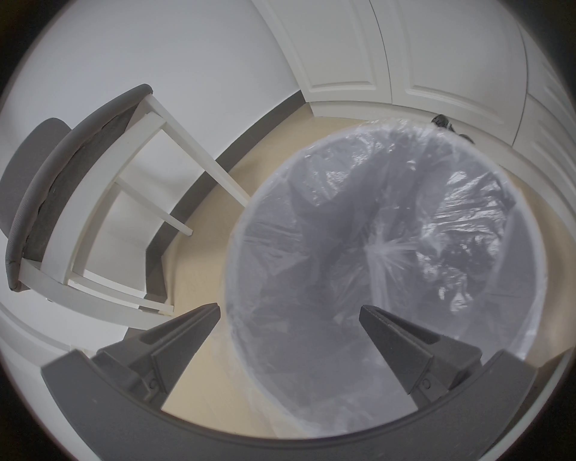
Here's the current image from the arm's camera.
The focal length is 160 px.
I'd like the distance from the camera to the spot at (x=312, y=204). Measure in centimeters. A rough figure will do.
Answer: 15 cm
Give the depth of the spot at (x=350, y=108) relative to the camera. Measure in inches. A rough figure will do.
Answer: 19 in
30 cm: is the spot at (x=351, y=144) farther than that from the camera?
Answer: nope
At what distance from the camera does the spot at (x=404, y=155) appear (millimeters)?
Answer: 116 mm
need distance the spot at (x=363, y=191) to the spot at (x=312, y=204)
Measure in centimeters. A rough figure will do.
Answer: 6 cm
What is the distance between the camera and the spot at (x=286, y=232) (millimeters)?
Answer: 141 mm
